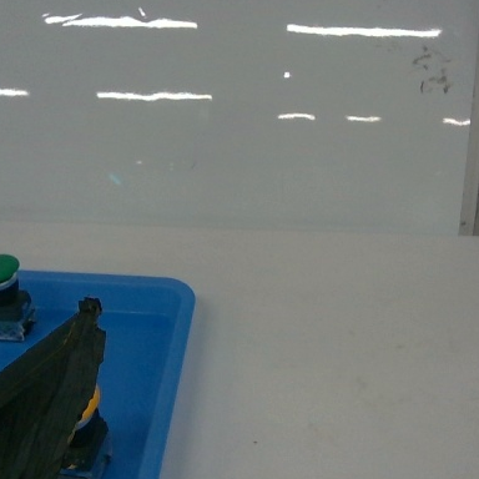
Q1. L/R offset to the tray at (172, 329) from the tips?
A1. Lining my fingers up with the tray at (172, 329) takes a sideways move of 9.2 centimeters to the left.

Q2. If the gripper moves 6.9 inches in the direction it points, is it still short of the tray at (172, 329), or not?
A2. yes

